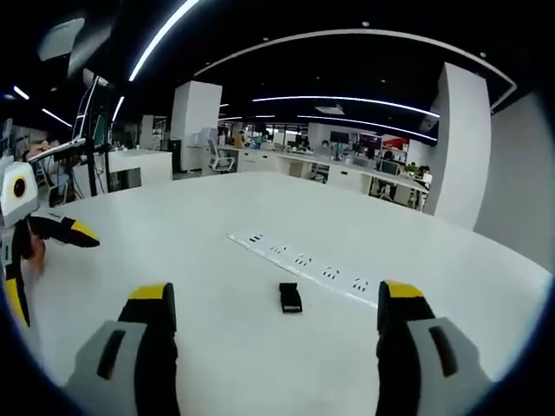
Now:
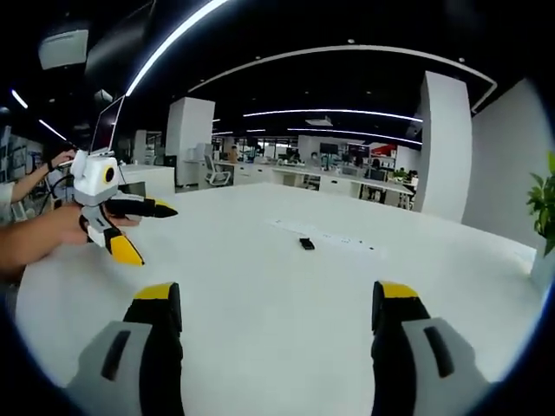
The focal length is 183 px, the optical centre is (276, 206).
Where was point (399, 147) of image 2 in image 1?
[411, 141]
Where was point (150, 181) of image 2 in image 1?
[146, 167]
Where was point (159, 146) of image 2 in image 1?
[164, 131]
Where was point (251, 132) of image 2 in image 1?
[260, 117]
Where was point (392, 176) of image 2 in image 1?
[403, 170]
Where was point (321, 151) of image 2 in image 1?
[331, 139]
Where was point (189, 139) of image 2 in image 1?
[194, 124]
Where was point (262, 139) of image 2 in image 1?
[271, 126]
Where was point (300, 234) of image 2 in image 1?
[286, 266]
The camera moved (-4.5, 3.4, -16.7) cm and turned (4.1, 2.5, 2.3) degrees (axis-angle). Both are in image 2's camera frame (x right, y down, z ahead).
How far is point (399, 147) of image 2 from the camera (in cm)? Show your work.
In image 1: (411, 141)
Lens distortion: too large to triangulate
Estimated depth ≈ 453.2 cm
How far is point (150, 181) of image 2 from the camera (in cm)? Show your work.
In image 1: (146, 167)
Lens distortion: too large to triangulate
Estimated depth ≈ 165.7 cm
